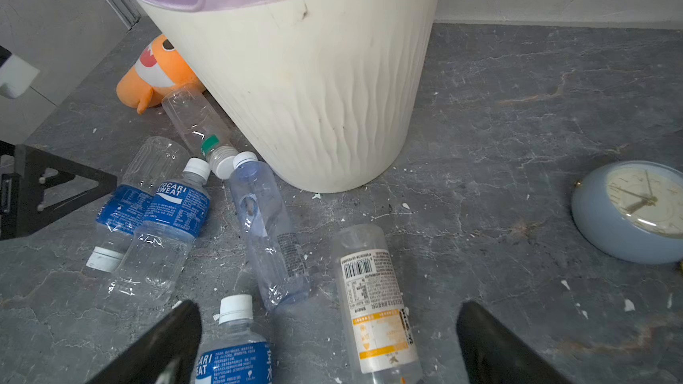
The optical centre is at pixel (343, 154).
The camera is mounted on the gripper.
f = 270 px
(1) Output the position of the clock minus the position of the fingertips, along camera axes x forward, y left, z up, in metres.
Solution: 0.136, -0.274, 0.007
